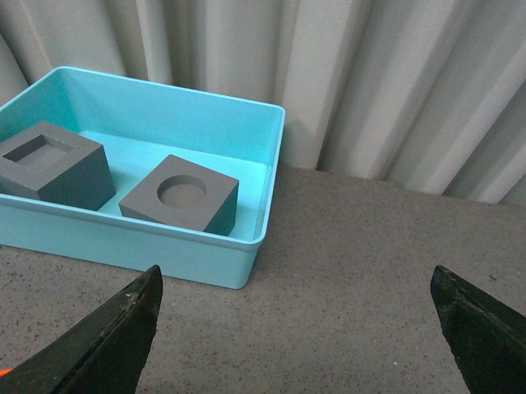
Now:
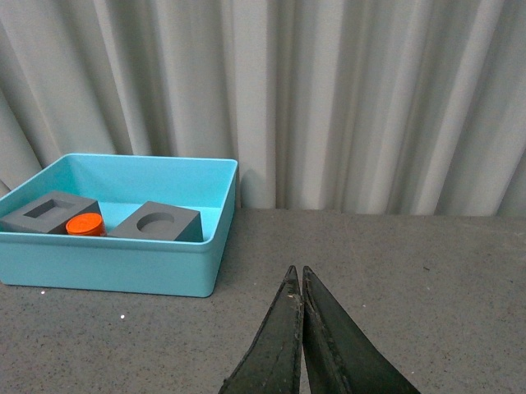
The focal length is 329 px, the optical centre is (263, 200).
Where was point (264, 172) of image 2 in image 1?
[314, 127]
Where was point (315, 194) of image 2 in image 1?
[368, 161]
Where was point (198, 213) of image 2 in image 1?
[237, 182]
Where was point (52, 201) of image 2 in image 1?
[42, 138]
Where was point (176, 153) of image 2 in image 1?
[204, 84]
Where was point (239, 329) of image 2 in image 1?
[279, 339]
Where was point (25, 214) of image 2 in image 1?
[6, 156]
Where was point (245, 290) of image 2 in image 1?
[284, 284]
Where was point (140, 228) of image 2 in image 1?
[161, 195]
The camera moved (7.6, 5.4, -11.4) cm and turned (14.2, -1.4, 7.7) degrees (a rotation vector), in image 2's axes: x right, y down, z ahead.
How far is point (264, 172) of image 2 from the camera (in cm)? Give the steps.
Same point in image 1: (314, 127)
Lens distortion: small
Without the rotation = (314, 127) rotated by (-14.2, 1.4, -7.7) degrees = (316, 203)
Disparity in x = 316 - 264 = 52 px
Pixels from centre = 316 - 263 = 53 px
Depth = (focal length * move right - pixels from centre * move ahead) / disparity = (329 * 7.6 - 53 * (-11.4)) / 52 = (2500.4 - (-604.2)) / 52 = 3104.6 / 52 = 59.7 cm
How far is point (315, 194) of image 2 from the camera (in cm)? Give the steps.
Same point in image 1: (368, 161)
Lens distortion: small
Without the rotation = (368, 161) rotated by (-14.2, 1.4, -7.7) degrees = (376, 228)
Disparity in x = 376 - 315 = 61 px
Pixels from centre = 376 - 263 = 113 px
Depth = (focal length * move right - pixels from centre * move ahead) / disparity = (329 * 7.6 - 113 * (-11.4)) / 61 = (2500.4 - (-1288.2)) / 61 = 3788.6 / 61 = 62.1 cm
